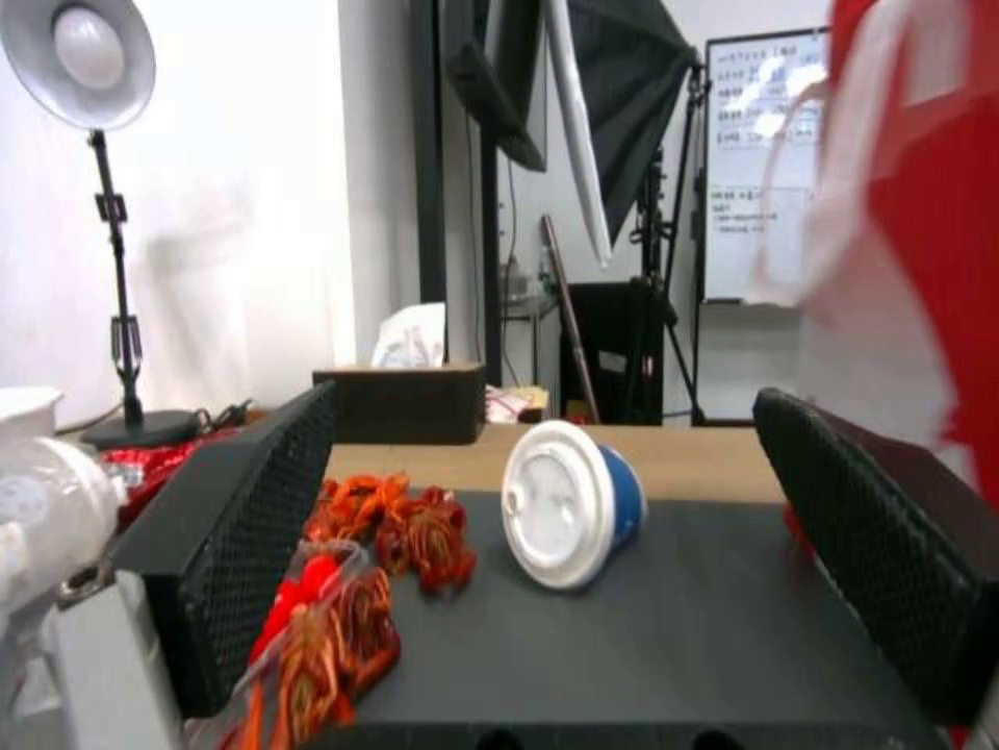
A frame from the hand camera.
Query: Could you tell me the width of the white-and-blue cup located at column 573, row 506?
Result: 11.1 centimetres
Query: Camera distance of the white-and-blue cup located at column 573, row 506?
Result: 34.6 centimetres
